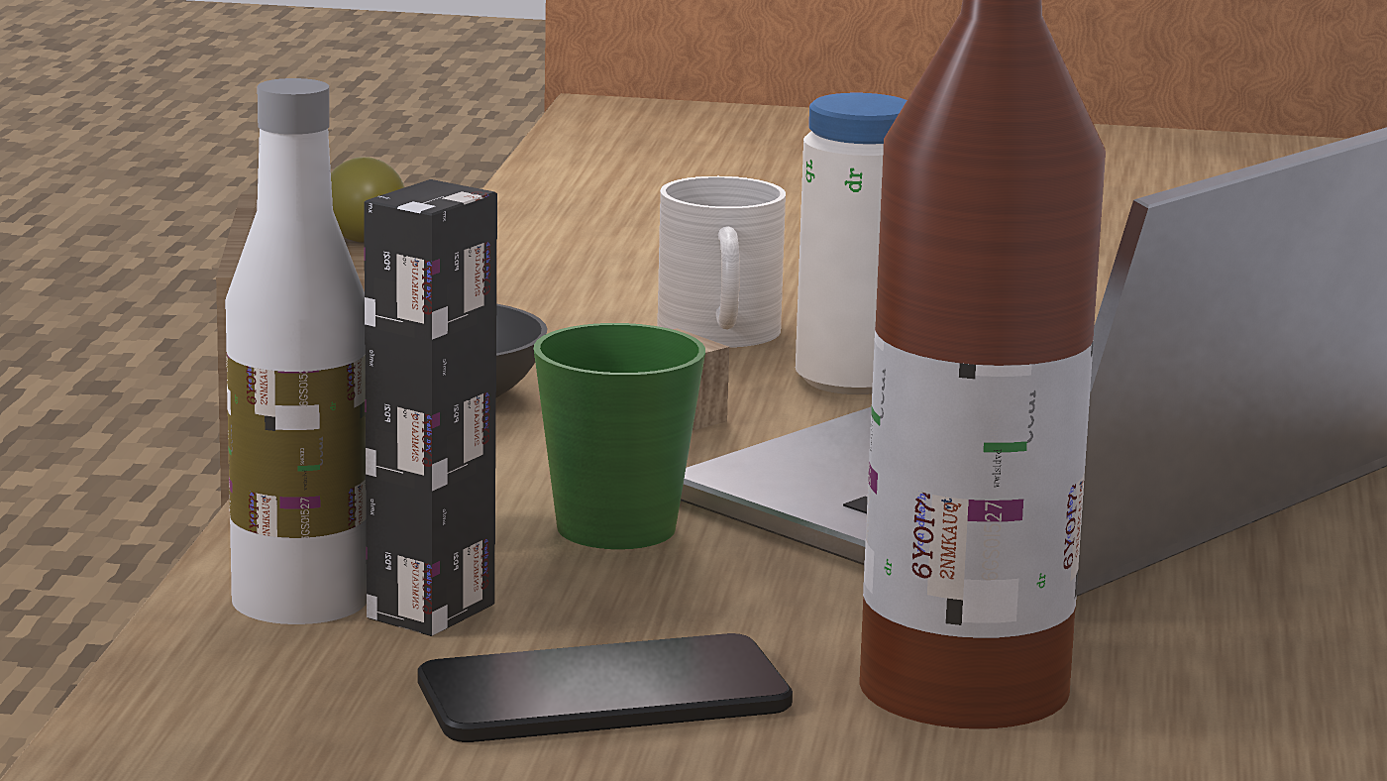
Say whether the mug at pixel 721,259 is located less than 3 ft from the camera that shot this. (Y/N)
N
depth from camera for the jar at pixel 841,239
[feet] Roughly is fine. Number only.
6
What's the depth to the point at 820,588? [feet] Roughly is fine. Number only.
5
